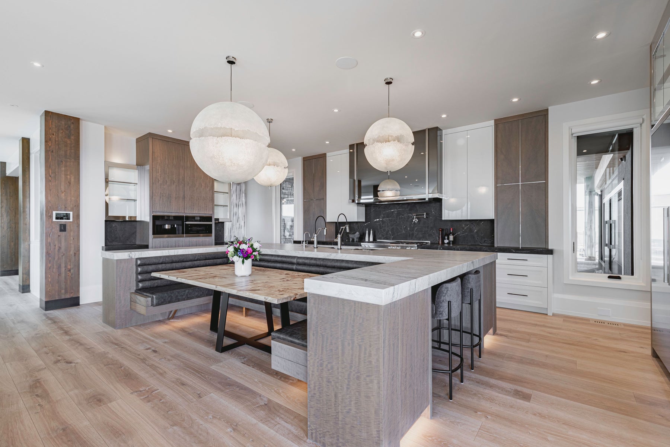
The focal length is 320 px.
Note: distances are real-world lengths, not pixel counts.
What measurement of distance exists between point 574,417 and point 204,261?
3.78 meters

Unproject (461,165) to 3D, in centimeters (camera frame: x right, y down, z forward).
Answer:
(202, -92, 504)

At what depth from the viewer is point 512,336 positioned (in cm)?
328

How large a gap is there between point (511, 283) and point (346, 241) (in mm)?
3087

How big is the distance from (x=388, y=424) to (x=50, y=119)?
5731 mm

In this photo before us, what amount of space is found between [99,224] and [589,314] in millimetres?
7103

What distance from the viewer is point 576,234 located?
4168mm

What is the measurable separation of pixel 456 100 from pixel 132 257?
4.30m

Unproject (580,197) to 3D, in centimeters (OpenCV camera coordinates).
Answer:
(324, -35, 417)

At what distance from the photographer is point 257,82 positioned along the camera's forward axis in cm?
353

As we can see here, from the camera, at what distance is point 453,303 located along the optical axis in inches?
82.6

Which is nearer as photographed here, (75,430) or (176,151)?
(75,430)

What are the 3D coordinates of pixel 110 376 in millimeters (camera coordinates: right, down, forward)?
(-1704, 1162, 2396)

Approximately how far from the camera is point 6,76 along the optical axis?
3383 mm

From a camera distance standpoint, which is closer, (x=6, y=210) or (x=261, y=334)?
(x=261, y=334)

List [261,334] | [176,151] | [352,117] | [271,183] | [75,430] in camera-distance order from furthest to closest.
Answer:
[176,151], [352,117], [271,183], [261,334], [75,430]

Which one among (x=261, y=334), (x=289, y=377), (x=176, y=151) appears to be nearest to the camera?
(x=289, y=377)

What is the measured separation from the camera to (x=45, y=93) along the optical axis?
151 inches

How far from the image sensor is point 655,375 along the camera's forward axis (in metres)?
2.41

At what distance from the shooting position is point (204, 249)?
4.00m

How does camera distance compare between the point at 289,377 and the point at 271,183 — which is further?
the point at 271,183

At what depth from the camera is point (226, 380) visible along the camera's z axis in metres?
2.34

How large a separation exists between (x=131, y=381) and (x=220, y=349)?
0.70 metres
